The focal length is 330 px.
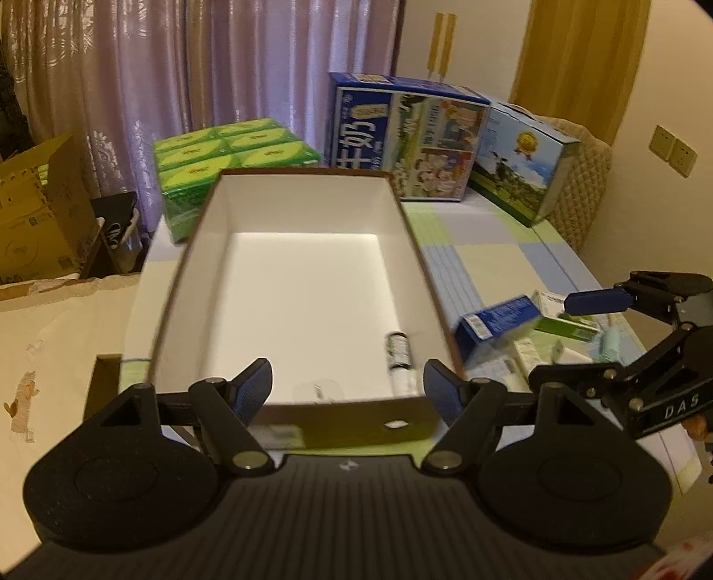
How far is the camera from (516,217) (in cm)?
64.5

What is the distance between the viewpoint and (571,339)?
0.43 meters

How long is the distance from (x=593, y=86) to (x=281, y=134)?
88.1 centimetres

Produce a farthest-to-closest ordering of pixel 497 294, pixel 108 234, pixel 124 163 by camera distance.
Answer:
1. pixel 124 163
2. pixel 108 234
3. pixel 497 294

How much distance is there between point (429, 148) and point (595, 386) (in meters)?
0.52

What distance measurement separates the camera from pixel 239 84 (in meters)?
1.19

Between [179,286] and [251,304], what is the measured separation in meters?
0.14

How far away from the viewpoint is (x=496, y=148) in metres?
0.61

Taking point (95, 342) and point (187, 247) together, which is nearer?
point (187, 247)

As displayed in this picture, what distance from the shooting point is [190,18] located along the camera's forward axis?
34.54 inches

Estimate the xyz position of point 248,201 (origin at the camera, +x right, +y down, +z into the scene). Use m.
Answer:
(-0.151, -0.124, 0.477)

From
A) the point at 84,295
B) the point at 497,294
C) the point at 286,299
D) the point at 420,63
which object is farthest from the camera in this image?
the point at 420,63

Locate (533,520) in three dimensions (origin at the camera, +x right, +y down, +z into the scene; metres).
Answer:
(0.031, 0.040, 0.039)

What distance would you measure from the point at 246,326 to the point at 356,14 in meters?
1.35

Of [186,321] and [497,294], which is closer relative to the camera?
[186,321]

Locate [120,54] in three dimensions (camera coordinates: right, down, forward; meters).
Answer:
(-0.972, -0.975, 0.904)

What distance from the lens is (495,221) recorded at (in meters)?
0.63

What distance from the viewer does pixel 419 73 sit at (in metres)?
1.06

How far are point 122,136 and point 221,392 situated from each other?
1664 millimetres

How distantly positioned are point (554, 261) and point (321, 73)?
1.21 metres

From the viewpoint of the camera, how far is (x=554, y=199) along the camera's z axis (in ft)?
2.04

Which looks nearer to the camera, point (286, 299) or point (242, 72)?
point (286, 299)

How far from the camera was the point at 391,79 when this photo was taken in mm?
493
